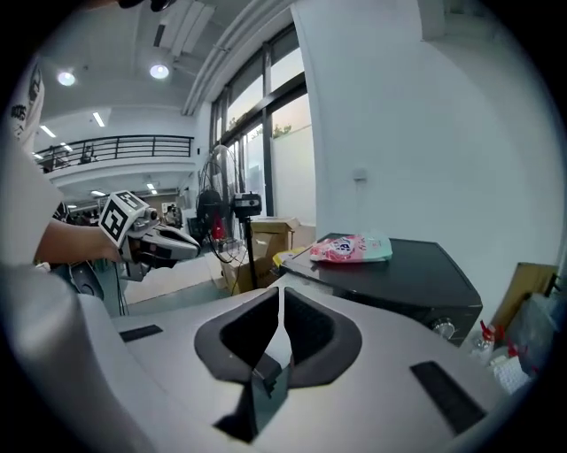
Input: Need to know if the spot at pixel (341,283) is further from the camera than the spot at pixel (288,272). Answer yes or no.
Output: No
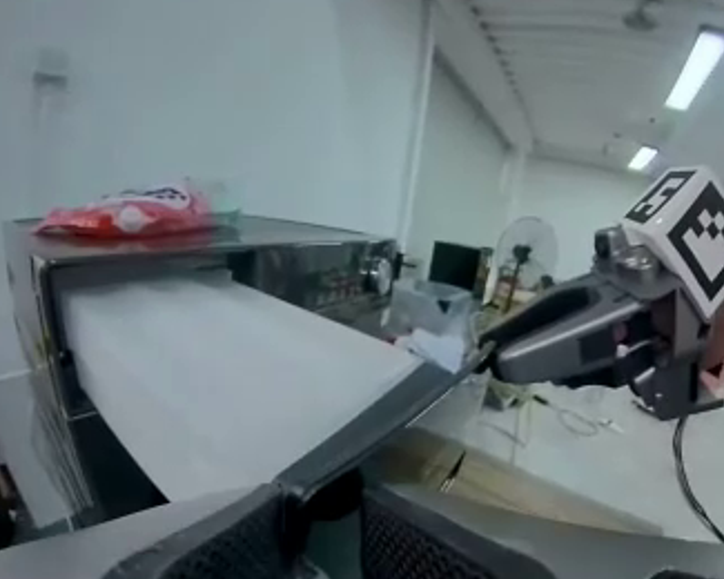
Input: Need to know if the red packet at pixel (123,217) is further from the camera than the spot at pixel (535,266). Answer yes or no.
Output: No
